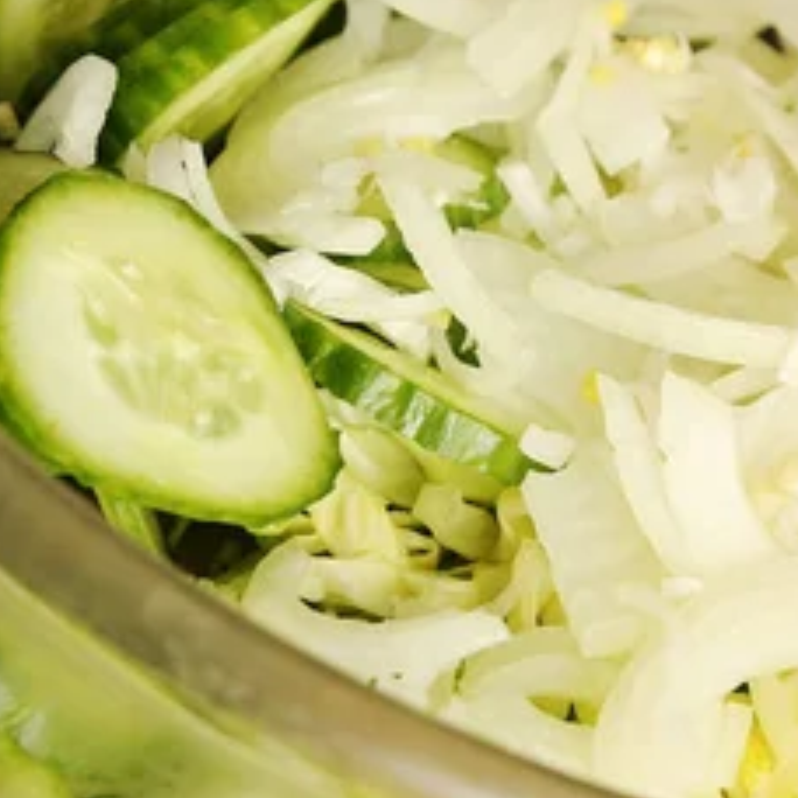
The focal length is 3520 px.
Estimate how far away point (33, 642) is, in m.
0.376
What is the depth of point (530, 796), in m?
0.368
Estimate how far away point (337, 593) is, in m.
0.458
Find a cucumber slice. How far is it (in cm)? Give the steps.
Location: (148, 355)
Edges: (12, 215), (299, 509)
Span in pixels = √((299 - 12)² + (509 - 215)²) = 411 px
Physical span ≈ 5.0 cm
Distance = focal length × physical span / span in pixels = 3520 × 5.0 / 411 = 42.8 cm
